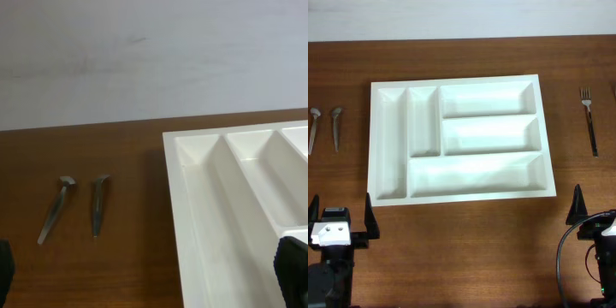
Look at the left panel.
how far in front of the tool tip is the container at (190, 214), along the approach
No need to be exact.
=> 16 centimeters
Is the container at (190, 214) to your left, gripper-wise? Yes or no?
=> No
